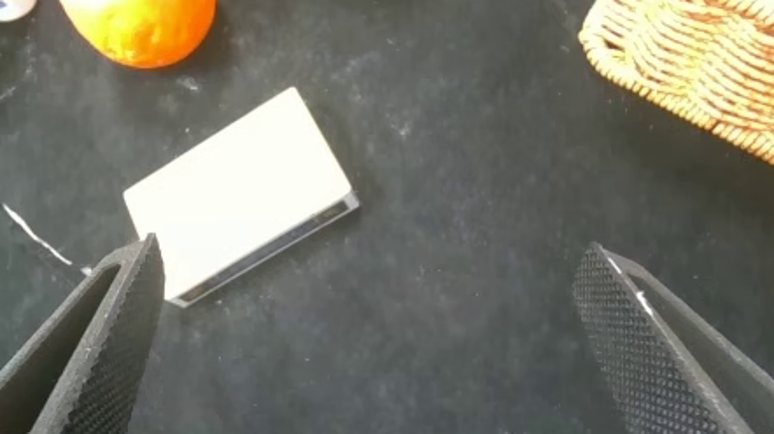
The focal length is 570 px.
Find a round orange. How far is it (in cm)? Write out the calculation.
Pixel: (139, 7)
Edges: (69, 17), (212, 17)
Size in the image = 212 - 69 = 143 px
Real size ≈ 6.7 cm
Distance from the camera = focal length * real size / size in the image = 570 * 6.7 / 143 = 26.7 cm
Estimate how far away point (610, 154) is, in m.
0.230
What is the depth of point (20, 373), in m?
0.090
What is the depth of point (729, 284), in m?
0.207
